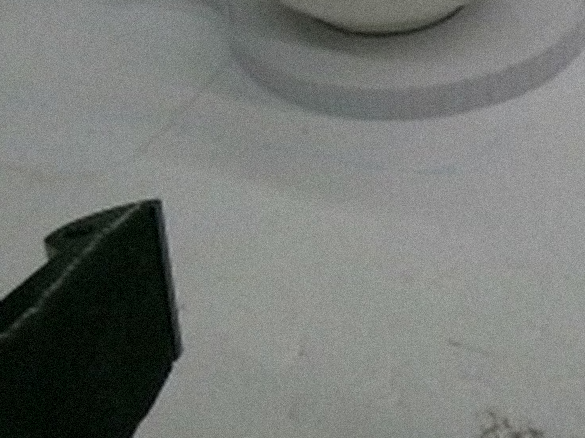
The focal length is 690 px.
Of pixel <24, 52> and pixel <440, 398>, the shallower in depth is pixel <440, 398>.
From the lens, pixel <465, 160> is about 0.24 m away.
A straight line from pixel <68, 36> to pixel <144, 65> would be 0.05 m long.
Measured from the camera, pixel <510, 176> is 0.23 m away.
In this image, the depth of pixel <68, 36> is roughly 0.35 m.
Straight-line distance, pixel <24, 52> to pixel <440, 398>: 0.26 m.
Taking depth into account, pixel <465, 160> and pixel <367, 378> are 0.09 m apart.
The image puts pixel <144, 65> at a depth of 0.32 m.
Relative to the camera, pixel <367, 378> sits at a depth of 0.19 m.
